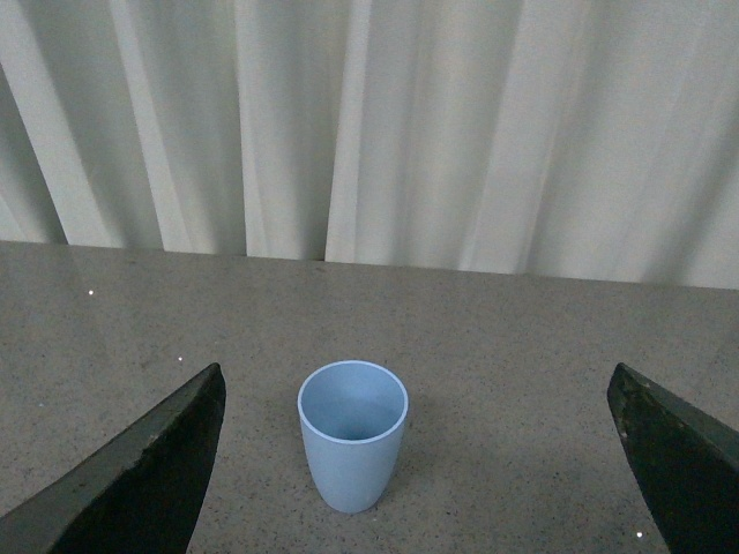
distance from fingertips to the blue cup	287 mm
